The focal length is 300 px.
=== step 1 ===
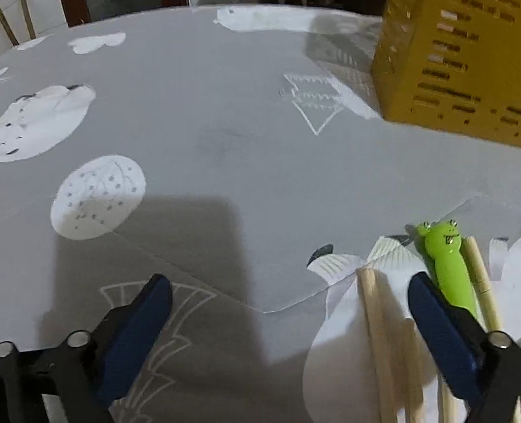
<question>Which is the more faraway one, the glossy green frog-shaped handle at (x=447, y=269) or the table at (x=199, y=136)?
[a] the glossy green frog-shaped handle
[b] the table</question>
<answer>[b] the table</answer>
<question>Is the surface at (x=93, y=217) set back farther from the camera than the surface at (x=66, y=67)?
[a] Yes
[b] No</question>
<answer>[b] No</answer>
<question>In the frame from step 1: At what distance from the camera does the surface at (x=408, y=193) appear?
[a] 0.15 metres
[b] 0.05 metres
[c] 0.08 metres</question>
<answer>[a] 0.15 metres</answer>
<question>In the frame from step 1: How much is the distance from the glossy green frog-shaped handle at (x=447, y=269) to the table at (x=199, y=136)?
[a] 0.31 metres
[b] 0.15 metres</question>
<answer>[b] 0.15 metres</answer>
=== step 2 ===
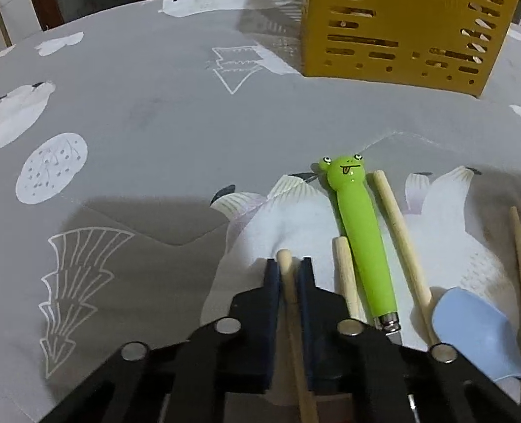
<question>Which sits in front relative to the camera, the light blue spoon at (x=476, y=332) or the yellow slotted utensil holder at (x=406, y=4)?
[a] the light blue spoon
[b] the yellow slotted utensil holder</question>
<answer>[a] the light blue spoon</answer>
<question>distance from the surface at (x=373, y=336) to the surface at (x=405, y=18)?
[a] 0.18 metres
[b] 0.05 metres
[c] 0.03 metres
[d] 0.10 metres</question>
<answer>[a] 0.18 metres</answer>
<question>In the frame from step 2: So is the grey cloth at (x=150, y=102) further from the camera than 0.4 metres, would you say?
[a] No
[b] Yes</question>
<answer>[a] No</answer>
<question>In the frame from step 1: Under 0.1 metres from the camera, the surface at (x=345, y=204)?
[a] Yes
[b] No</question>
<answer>[b] No</answer>
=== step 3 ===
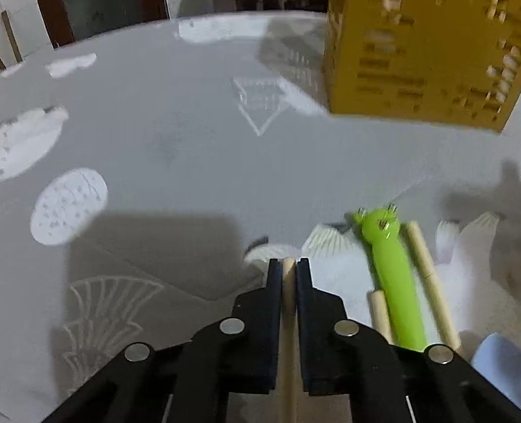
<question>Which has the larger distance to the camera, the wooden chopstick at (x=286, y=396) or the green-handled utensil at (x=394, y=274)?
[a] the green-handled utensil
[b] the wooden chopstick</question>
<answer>[a] the green-handled utensil</answer>
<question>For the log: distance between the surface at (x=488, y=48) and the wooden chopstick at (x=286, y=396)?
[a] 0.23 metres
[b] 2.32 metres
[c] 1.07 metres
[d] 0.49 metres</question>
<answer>[a] 0.23 metres</answer>
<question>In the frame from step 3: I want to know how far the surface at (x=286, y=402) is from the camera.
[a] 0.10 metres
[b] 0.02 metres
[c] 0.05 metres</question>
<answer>[a] 0.10 metres</answer>
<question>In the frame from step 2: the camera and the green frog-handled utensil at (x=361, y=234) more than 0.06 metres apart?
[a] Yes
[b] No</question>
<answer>[a] Yes</answer>
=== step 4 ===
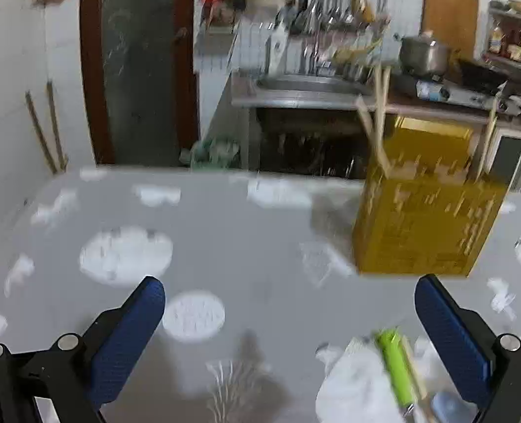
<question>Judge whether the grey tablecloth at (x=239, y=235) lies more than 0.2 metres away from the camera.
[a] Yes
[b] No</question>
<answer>[a] Yes</answer>
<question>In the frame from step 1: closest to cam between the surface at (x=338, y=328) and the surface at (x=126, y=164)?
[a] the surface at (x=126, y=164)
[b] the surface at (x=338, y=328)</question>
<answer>[b] the surface at (x=338, y=328)</answer>
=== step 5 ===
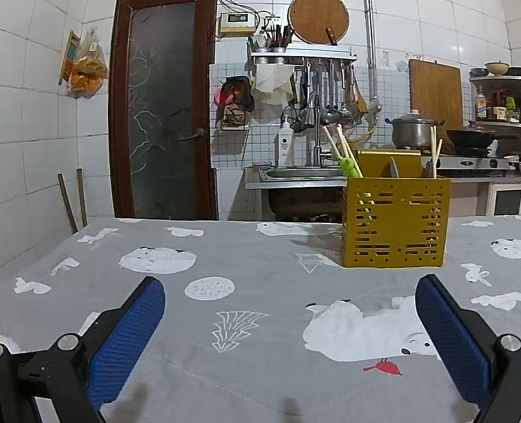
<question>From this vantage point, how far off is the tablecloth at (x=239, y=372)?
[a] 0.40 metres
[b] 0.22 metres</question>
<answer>[b] 0.22 metres</answer>
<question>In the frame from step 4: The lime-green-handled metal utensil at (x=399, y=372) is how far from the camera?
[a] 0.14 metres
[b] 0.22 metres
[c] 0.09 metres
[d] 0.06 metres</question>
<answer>[b] 0.22 metres</answer>
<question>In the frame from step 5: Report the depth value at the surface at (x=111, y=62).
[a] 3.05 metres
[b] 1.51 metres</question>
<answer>[b] 1.51 metres</answer>
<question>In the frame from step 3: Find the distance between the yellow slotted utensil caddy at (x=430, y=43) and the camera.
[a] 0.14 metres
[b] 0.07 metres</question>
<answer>[a] 0.14 metres</answer>
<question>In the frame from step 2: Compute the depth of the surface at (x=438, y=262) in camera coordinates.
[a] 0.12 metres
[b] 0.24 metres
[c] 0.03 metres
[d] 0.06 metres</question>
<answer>[a] 0.12 metres</answer>
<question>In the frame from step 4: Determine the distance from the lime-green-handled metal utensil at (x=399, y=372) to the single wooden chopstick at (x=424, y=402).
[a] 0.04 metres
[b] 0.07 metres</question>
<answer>[a] 0.04 metres</answer>
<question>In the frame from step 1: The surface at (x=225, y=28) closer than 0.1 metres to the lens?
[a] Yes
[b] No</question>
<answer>[b] No</answer>
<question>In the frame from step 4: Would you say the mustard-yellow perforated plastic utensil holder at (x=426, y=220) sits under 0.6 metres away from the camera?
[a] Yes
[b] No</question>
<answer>[a] Yes</answer>
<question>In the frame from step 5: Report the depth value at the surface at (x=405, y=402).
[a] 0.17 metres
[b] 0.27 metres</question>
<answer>[a] 0.17 metres</answer>
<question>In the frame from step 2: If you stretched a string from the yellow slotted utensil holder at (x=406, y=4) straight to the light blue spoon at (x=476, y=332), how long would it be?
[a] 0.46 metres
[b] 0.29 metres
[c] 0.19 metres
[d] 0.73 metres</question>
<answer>[c] 0.19 metres</answer>
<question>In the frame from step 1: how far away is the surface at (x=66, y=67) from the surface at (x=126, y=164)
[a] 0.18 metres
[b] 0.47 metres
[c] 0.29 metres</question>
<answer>[a] 0.18 metres</answer>
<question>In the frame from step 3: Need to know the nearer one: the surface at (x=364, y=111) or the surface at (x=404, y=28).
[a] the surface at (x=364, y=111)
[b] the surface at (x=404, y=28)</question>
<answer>[b] the surface at (x=404, y=28)</answer>
